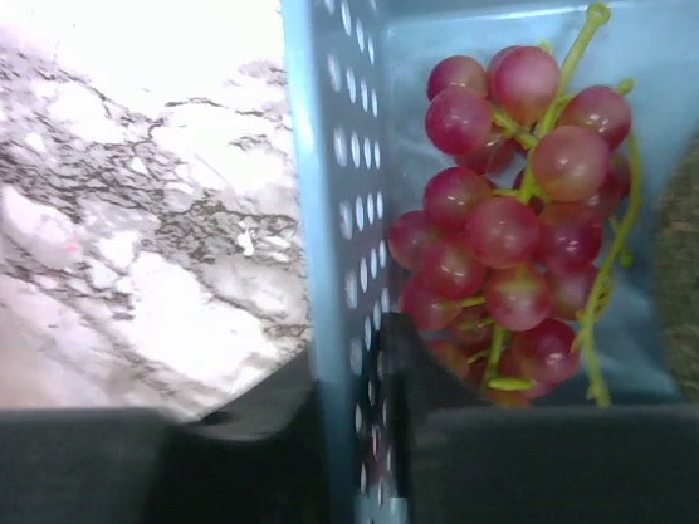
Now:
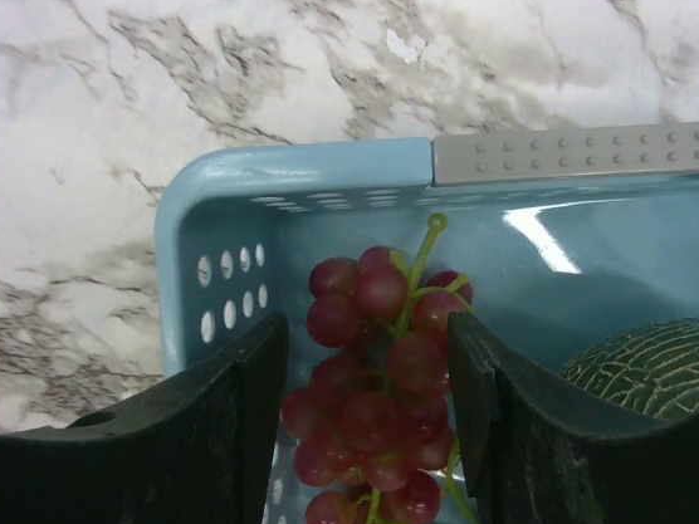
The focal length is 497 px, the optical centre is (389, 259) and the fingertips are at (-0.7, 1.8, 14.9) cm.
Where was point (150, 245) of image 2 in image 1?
[274, 60]
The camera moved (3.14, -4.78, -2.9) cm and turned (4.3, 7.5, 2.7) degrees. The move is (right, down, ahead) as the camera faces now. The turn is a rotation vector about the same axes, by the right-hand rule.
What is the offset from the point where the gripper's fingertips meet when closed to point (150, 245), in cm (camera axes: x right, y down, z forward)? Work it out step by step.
In image 1: (274, 60)
Lens distortion: small
Without the rotation = (274, 60) rotated by (-4.3, -7.5, -2.7) degrees = (198, 102)
Disparity in y = 102 - 245 = -143 px
Pixels from centre = 102 - 259 = -157 px
Depth = (focal length · move down - pixels from centre · move ahead) / disparity = (497 · (-4.78) - (-157) · (-2.9)) / (-143) = (-2375.66 - 455.3) / (-143) = -2830.96 / (-143) = 19.8 cm
Right of the camera = (x - centre x) · depth / focal length = (150 - 389) · 19.8 / 497 = -9.5 cm
Down from the camera = (y - centre y) · depth / focal length = (245 - 259) · 19.8 / 497 = -0.6 cm
Offset = (right, down, depth) - fingertips = (-9.5, -0.6, 19.8) - (-0.7, 1.8, 14.9) = (-8.8, -2.4, 4.9) cm
Between the fingers? no
